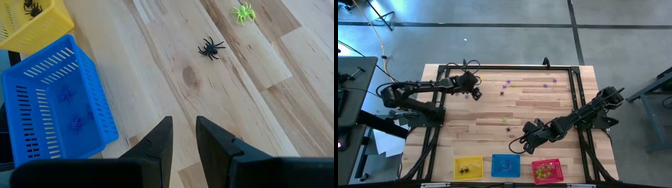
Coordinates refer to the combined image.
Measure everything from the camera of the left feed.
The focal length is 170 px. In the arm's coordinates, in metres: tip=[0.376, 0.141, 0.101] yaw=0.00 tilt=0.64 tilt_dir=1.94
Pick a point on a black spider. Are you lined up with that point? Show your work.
Black spider: pixel (211, 48)
Going straight down, the gripper lands at: (201, 128)
Error right in the picture ≈ 0.018 m
Error up in the picture ≈ 0.105 m
Picture right, in the arm's axes = (cos(yaw), sin(yaw)) = (cos(0.00), sin(0.00)) = (1.000, 0.000)
Picture up, in the arm's axes = (-sin(yaw), cos(yaw)) = (0.000, 1.000)
Move = error right × picture right + error up × picture up = 0.018 × (1.000, 0.000) + 0.105 × (0.000, 1.000) = (0.018, 0.105) m
Target = tip + move = (0.376, 0.141) + (0.018, 0.105) = (0.394, 0.246) m
Distance to move = √(0.018² + 0.105²) = 0.107 m
Lined up (within 0.02 m)? 0.107 ≥ 0.02, so no
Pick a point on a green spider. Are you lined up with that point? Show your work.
Green spider: pixel (243, 12)
Going straight down, the gripper lands at: (201, 128)
Error right in the picture ≈ 0.063 m
Error up in the picture ≈ 0.152 m
Picture right, in the arm's axes = (cos(yaw), sin(yaw)) = (cos(0.00), sin(0.00)) = (1.000, 0.000)
Picture up, in the arm's axes = (-sin(yaw), cos(yaw)) = (0.000, 1.000)
Move = error right × picture right + error up × picture up = 0.063 × (1.000, 0.000) + 0.152 × (0.000, 1.000) = (0.063, 0.152) m
Target = tip + move = (0.376, 0.141) + (0.063, 0.152) = (0.439, 0.293) m
Distance to move = √(0.063² + 0.152²) = 0.165 m
Lined up (within 0.02 m)? 0.165 ≥ 0.02, so no
